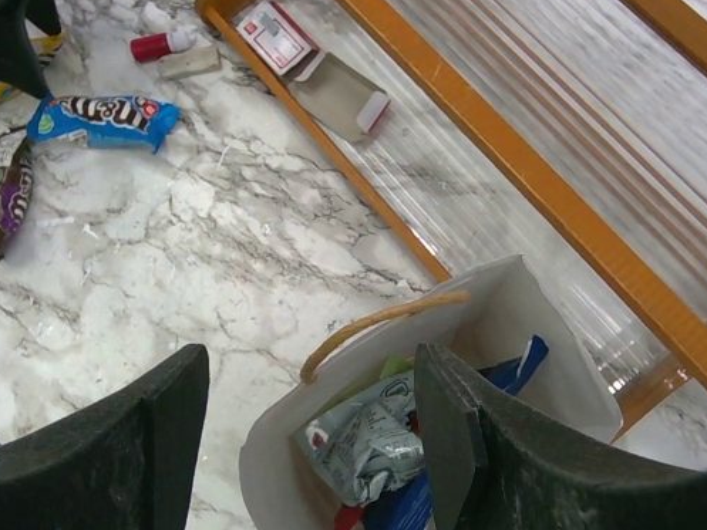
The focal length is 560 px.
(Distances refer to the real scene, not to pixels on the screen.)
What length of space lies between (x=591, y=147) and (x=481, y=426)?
440 mm

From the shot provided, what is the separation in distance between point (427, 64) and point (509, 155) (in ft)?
0.234

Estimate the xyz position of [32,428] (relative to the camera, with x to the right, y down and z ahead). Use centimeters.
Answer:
(-26.1, 13.3, 43.8)

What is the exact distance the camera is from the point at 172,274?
1.525 ft

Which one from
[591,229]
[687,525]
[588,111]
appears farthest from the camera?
[588,111]

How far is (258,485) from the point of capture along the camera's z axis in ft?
0.773

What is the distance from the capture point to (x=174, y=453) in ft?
0.369

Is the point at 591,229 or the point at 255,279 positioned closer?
the point at 591,229

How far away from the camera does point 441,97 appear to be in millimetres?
317

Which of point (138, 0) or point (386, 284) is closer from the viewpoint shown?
point (386, 284)

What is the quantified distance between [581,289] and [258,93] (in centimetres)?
32.1

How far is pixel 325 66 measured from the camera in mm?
489

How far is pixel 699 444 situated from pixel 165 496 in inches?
16.85

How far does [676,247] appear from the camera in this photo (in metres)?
0.446

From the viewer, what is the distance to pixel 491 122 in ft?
1.022

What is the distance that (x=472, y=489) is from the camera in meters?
0.091

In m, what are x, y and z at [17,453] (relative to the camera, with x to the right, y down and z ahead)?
(-0.047, 0.026, 0.075)

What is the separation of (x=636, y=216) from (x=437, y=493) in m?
0.404

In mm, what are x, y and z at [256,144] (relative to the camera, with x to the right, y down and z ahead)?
(-85, -105, 491)

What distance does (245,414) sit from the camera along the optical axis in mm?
432

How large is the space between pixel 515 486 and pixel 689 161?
485 millimetres

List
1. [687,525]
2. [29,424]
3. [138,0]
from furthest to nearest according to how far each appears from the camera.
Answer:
[138,0] → [29,424] → [687,525]
